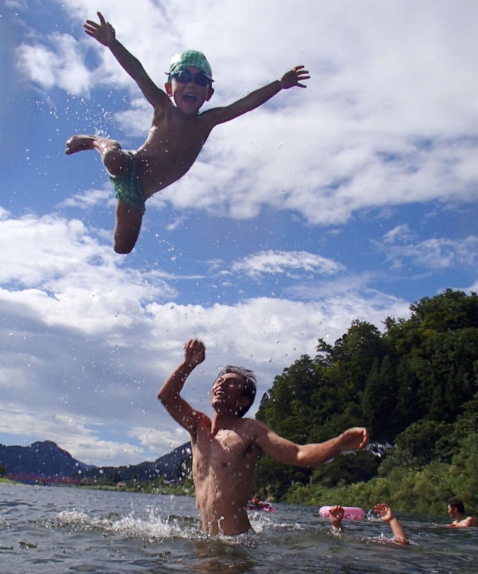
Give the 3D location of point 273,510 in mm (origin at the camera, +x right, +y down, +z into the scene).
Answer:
(1497, 9769, 23359)

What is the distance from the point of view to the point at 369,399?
5144 centimetres

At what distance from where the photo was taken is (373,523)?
14.2m

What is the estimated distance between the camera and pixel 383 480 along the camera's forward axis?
104 feet

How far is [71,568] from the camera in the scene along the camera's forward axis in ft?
12.5

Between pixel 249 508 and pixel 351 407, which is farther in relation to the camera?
pixel 351 407

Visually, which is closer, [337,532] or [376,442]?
[337,532]

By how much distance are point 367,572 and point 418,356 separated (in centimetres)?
5199

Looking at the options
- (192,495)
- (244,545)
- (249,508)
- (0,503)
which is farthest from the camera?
(192,495)

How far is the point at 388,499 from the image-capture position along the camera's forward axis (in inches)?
1144

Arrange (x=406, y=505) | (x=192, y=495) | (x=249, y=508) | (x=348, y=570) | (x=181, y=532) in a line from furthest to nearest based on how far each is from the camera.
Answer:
(x=192, y=495) > (x=406, y=505) > (x=249, y=508) > (x=181, y=532) > (x=348, y=570)

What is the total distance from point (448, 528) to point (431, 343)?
4275 centimetres

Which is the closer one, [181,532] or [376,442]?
[181,532]

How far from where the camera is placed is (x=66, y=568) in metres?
3.78

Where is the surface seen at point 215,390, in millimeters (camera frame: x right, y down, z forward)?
(-249, 1076, 5578)

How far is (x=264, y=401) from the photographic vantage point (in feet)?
225

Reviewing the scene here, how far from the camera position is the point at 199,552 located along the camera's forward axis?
453 centimetres

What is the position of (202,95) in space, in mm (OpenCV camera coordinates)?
(-390, -2058, 5738)

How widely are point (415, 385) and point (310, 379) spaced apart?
1438 centimetres

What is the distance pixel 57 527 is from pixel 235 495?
8.93ft

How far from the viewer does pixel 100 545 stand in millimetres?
5023

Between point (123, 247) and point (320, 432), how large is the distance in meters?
48.7

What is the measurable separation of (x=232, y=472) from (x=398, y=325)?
193 feet
